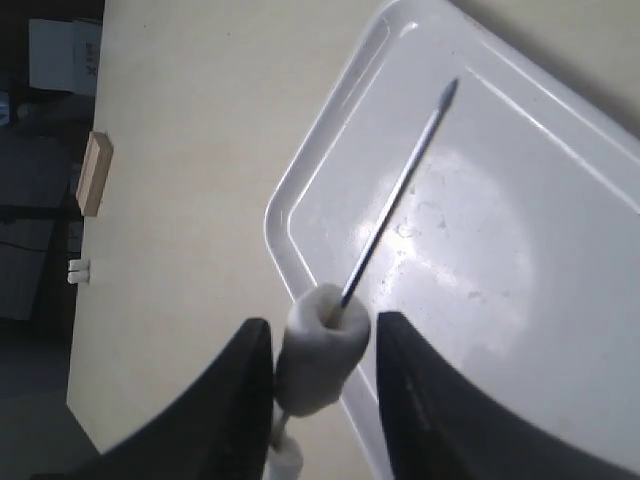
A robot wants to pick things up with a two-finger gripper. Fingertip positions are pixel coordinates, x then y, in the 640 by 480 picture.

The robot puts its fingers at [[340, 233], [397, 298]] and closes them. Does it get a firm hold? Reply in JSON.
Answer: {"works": true}

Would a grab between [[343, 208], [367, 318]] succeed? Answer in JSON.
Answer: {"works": false, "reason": "slips"}

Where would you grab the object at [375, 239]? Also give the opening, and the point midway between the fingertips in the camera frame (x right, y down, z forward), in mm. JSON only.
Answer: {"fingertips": [[356, 199], [385, 310]], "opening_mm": 66, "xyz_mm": [29, 19, 274]}

